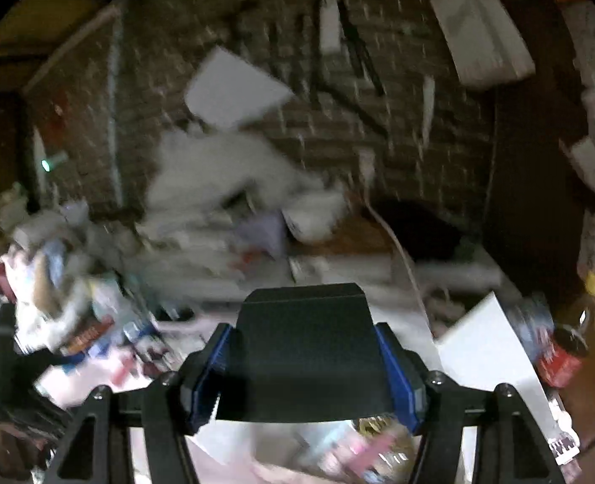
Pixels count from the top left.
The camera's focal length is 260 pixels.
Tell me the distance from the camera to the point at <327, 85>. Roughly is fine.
57 cm

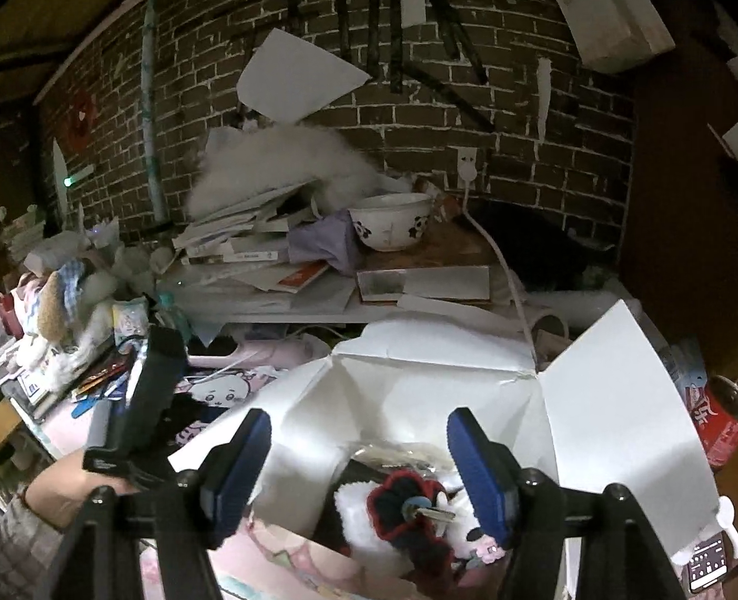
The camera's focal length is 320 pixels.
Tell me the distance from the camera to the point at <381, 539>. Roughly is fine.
14 cm

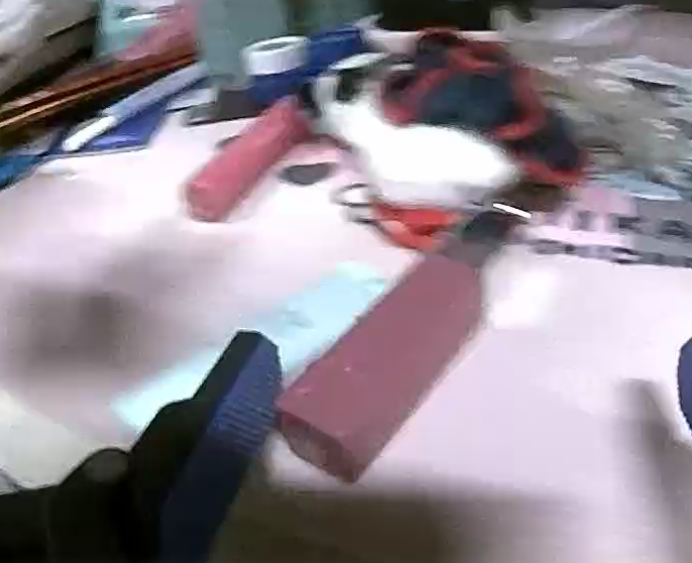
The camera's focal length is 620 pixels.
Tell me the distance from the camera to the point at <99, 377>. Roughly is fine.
16 cm

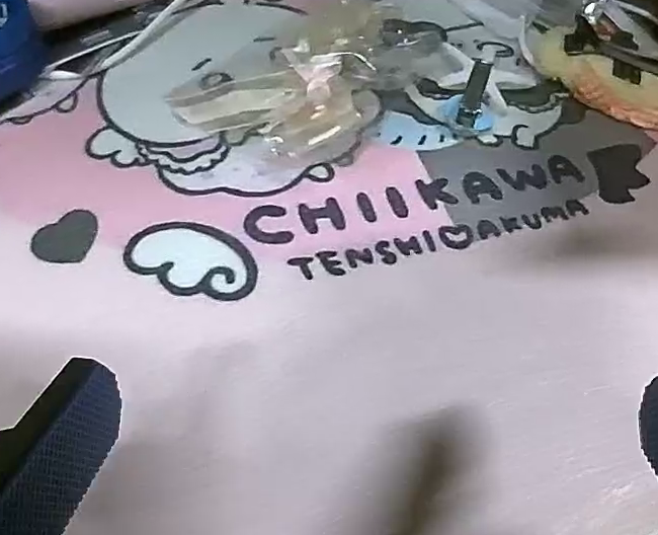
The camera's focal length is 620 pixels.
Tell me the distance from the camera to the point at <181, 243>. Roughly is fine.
18 cm

